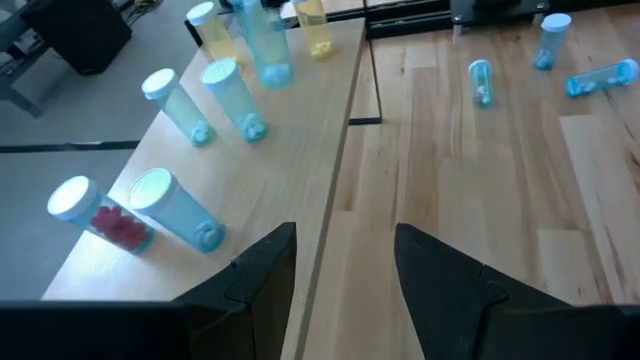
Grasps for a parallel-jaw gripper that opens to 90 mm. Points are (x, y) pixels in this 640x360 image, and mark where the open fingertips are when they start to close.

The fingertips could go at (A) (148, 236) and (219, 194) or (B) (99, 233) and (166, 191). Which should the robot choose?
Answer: A

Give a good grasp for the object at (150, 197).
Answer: [[152, 248], [211, 185]]

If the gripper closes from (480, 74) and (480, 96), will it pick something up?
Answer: No

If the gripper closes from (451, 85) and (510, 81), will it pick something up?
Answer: Yes

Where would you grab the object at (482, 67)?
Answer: [[462, 87], [500, 84]]

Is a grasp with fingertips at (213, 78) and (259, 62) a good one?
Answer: No

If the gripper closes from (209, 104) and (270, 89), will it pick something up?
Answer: Yes

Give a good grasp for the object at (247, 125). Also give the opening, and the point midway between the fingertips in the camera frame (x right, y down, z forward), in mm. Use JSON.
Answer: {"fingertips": [[209, 119], [265, 87]], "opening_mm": 48, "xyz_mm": [-63, -59, 242]}

